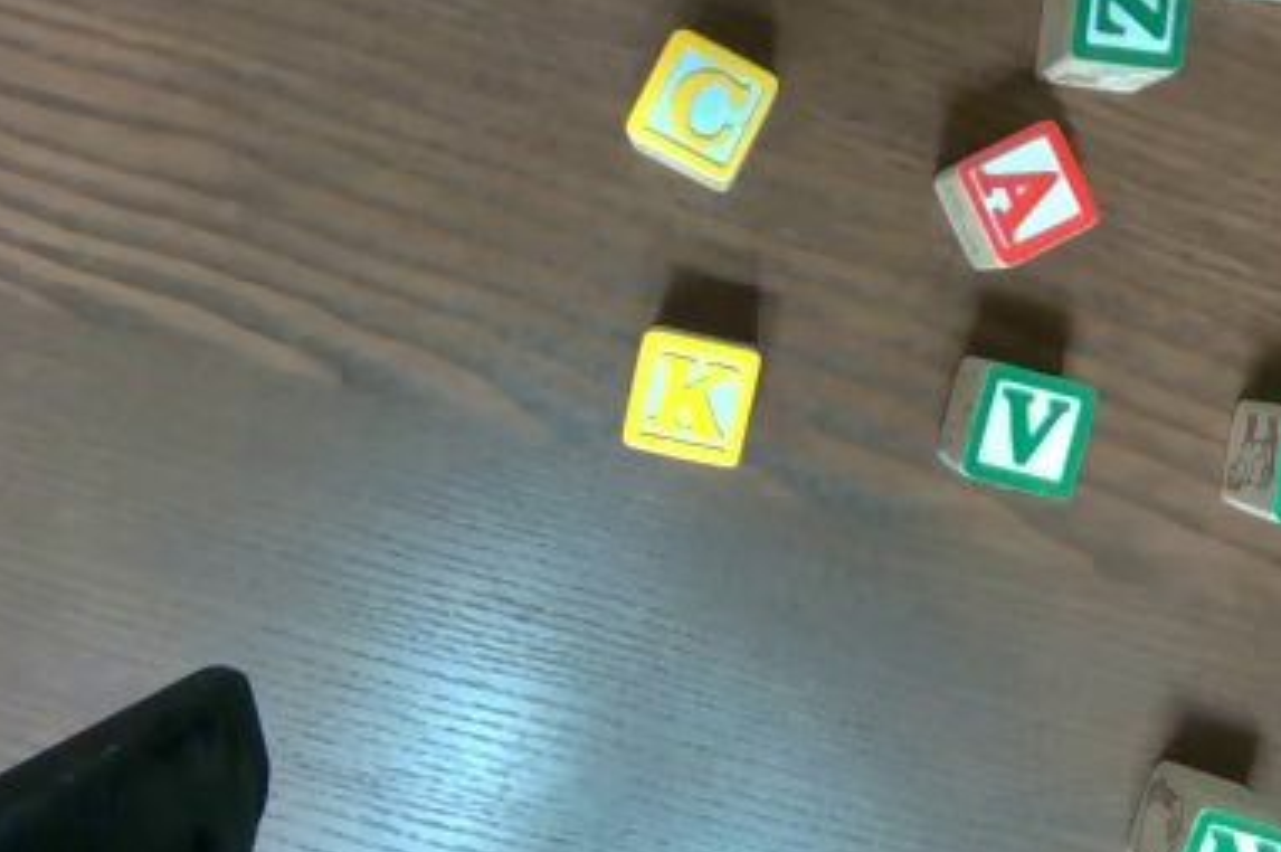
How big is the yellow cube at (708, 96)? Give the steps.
True span ≈ 3.1 cm
Edge pixels: (674, 165), (730, 54)
Apparent span = √((730 − 674)² + (165 − 54)²) = 124 px
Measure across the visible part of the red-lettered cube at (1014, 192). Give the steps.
True span ≈ 2.9 cm
Edge pixels: (993, 150), (1044, 252)
Apparent span = √((1044 − 993)² + (252 − 150)²) = 114 px
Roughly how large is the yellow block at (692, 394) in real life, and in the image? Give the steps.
True span ≈ 3.0 cm
Edge pixels: (679, 459), (703, 340)
Apparent span = √((703 − 679)² + (459 − 340)²) = 121 px
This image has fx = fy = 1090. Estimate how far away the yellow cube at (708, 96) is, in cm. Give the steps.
Depth = focal length × true span / apparent span = 1090 × 3.1 / 124 = 27.2 cm
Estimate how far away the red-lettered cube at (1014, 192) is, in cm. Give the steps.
Depth = focal length × true span / apparent span = 1090 × 2.9 / 114 = 27.7 cm
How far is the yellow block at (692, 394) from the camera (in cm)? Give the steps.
Depth = focal length × true span / apparent span = 1090 × 3.0 / 121 = 27.0 cm
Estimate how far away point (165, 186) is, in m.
0.292
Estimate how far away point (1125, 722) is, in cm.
31.8
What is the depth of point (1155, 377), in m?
0.314
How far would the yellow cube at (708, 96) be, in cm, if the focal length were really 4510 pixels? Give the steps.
Depth = focal length × true span / apparent span = 4510 × 3.1 / 124 = 112.8 cm
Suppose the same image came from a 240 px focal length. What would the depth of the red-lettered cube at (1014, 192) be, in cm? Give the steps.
Depth = focal length × true span / apparent span = 240 × 2.9 / 114 = 6.1 cm
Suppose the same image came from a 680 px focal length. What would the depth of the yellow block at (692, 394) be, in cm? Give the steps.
Depth = focal length × true span / apparent span = 680 × 3.0 / 121 = 16.9 cm
